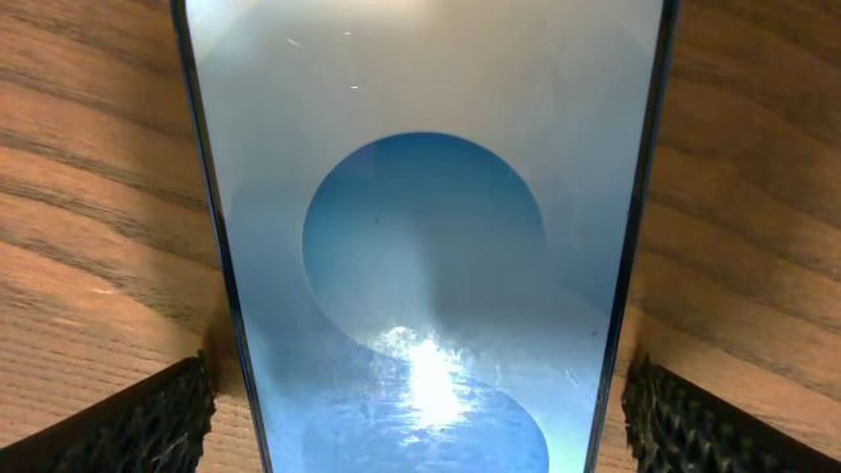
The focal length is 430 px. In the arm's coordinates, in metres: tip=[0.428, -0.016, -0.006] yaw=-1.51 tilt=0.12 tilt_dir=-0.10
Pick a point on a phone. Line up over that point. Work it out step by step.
Phone: pixel (425, 129)
Spot straight below the gripper: (419, 388)
Error right in the picture ≈ 0.000 m
Error up in the picture ≈ 0.057 m
Picture right, in the arm's axes = (cos(yaw), sin(yaw)) = (cos(-1.51), sin(-1.51)) = (0.061, -0.998)
Picture up, in the arm's axes = (-sin(yaw), cos(yaw)) = (0.998, 0.061)
Move = error right * picture right + error up * picture up = 0.000 * (0.061, -0.998) + 0.057 * (0.998, 0.061) = (0.057, 0.003) m
New position = tip + move = (0.428, -0.016) + (0.057, 0.003) = (0.485, -0.013) m
Distance to move = sqrt(0.057^2 + 0.003^2) = 0.057 m
Lined up to begin with (within 0.02 m)? 0.057 >= 0.02, so no
